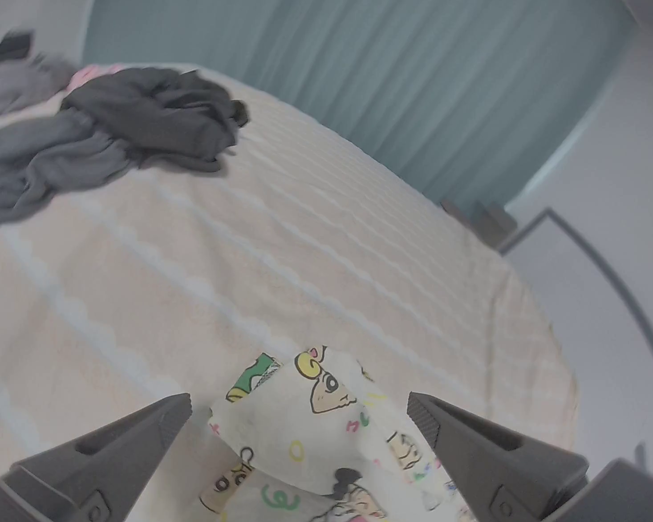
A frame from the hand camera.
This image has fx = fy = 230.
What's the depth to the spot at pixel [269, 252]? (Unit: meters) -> 0.241
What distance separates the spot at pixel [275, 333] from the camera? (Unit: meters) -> 0.179
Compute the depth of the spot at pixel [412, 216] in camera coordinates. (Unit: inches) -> 27.1
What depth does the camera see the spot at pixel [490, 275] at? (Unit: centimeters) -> 69.0
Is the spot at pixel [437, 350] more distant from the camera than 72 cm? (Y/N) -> N
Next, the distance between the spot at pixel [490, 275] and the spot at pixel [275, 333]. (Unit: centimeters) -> 77.9
